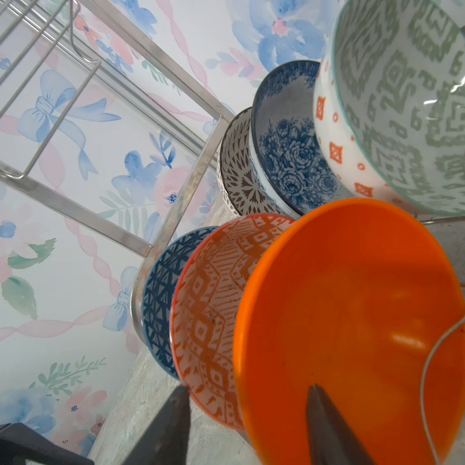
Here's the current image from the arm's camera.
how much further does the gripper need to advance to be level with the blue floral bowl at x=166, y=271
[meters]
around 0.111 meters
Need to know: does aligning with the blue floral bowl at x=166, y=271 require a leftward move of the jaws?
yep
